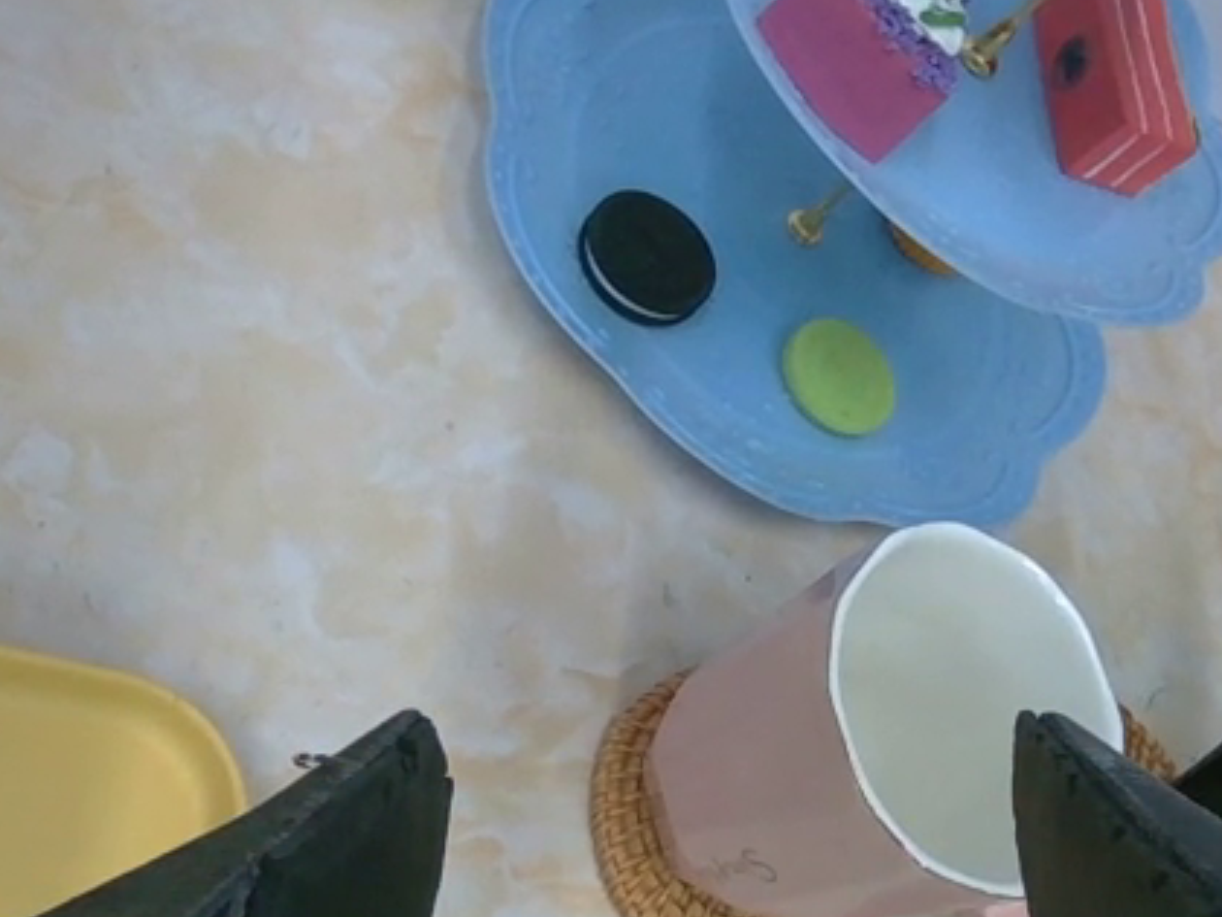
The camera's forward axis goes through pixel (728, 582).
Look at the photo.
Could you estimate the x, y, z coordinates of the pink cup relative to the camera? I'd like them in inches, and the axes are x right, y down, z forward.
=> (0.8, 1.4, 10.1)
What is the position of the green disc in inches, measured from the camera along the axes x right, y down, z forward?
=> (1.5, -2.8, 17.3)
The camera defines the axes x right, y down, z forward. What's the position of the black cookie relative to it in inches?
=> (-1.1, -4.3, 16.2)
